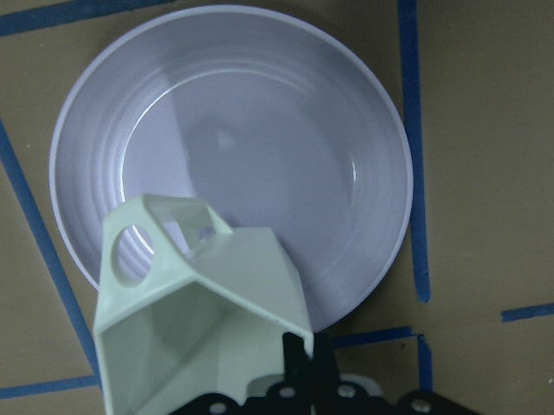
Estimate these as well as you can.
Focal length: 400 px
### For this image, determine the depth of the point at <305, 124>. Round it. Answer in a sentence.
Seen from the camera, the point at <305, 124> lies at a depth of 23cm.

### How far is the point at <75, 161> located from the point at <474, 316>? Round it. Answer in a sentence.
The distance separating the point at <75, 161> and the point at <474, 316> is roughly 28cm.

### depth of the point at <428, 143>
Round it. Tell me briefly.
The depth of the point at <428, 143> is 24cm.

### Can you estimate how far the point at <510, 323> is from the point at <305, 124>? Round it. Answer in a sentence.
distance from the point at <305, 124> to the point at <510, 323> is roughly 21cm

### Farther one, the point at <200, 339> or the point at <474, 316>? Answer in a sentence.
Ranking the point at <200, 339> and the point at <474, 316> by depth, the farther comes out as the point at <474, 316>.

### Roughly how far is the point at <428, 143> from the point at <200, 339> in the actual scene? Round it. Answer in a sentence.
The estimated distance from the point at <200, 339> to the point at <428, 143> is 17cm.

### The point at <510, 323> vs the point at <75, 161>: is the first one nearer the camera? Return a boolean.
false

